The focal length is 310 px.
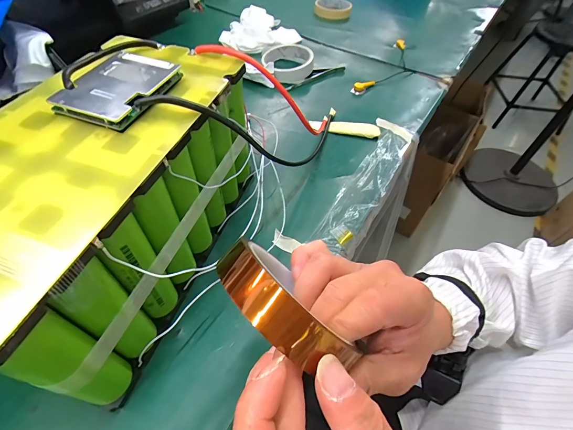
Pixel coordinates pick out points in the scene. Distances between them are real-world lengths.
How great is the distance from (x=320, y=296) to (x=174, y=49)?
25.9cm

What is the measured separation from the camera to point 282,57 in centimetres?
56.0

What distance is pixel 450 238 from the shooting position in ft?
4.335

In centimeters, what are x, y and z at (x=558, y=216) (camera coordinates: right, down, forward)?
(99.3, 0.7, 114.3)

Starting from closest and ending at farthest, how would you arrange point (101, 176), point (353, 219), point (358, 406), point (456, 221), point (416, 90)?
1. point (358, 406)
2. point (101, 176)
3. point (353, 219)
4. point (416, 90)
5. point (456, 221)

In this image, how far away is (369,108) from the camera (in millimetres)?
491

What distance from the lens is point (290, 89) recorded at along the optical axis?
0.508 metres

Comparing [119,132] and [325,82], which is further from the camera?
[325,82]

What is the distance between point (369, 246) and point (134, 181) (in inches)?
24.02

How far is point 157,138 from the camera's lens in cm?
21.5

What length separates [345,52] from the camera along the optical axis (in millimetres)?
595

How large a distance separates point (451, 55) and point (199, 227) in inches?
24.50

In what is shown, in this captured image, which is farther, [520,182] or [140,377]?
[520,182]

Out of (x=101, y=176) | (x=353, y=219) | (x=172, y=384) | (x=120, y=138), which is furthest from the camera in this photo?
(x=353, y=219)

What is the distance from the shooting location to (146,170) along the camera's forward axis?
19.6 cm

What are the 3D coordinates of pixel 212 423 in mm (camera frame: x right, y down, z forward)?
(-57, 159, 238)

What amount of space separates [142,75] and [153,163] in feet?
0.286

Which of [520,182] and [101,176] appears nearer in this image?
[101,176]

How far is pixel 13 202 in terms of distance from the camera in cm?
17.7

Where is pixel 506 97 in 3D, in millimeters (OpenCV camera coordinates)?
(1257, -669, 1784)

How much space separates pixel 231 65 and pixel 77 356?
24.8 cm

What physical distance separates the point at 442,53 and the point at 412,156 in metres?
0.309

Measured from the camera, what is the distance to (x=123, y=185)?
7.39 inches
